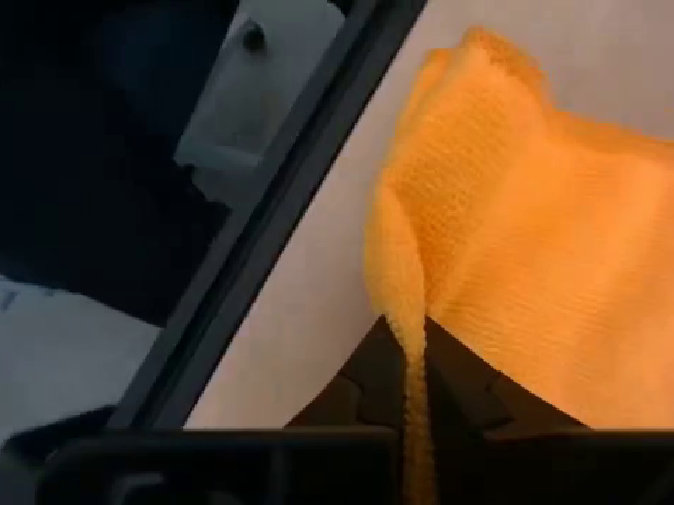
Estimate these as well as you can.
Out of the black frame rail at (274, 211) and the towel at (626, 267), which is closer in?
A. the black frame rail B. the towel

B.

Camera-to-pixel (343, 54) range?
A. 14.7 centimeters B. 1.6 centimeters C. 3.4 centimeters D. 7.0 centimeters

A.

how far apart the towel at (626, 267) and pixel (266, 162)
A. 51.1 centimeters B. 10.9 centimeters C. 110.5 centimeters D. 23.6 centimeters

B.

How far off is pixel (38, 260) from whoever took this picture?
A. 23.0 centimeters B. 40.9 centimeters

B.

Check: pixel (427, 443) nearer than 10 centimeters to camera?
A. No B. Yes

B.

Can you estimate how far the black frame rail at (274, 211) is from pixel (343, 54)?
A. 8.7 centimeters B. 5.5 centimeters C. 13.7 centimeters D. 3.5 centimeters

B.

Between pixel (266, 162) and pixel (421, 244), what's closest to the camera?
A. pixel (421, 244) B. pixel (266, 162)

A.

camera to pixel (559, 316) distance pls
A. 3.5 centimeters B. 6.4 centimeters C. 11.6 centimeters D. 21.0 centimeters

C.

